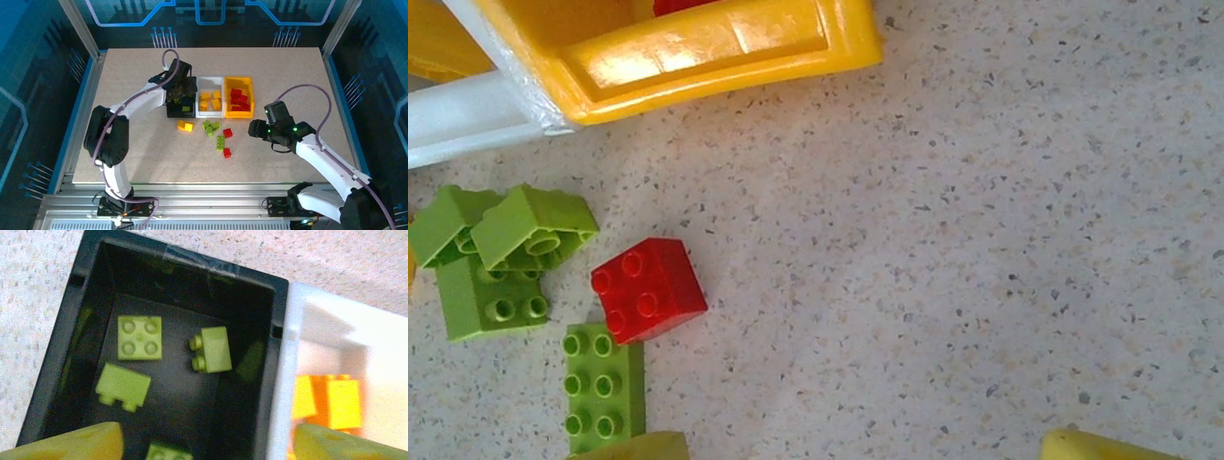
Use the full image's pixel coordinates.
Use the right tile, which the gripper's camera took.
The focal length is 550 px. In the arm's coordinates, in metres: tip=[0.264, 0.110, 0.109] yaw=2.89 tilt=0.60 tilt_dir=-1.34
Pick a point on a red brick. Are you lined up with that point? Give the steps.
Red brick: pixel (647, 288)
Spot straight below the gripper: (952, 373)
Error right in the image ≈ -0.108 m
Error up in the image ≈ 0.030 m
Image right, in the arm's axes = (cos(yaw), sin(yaw)) = (cos(2.89), sin(2.89)) = (-0.969, 0.249)
Image up, in the arm's axes = (-sin(yaw), cos(yaw)) = (-0.249, -0.969)
Move = error right × image right + error up × image up = -0.108 × (-0.969, 0.249) + 0.030 × (-0.249, -0.969) = (0.097, -0.056) m
Target = tip + move = (0.264, 0.110) + (0.097, -0.056) = (0.361, 0.054) m
Distance to move = √(0.097² + (-0.056)²) = 0.112 m
Lined up (within 0.02 m)? 0.112 ≥ 0.02, so no
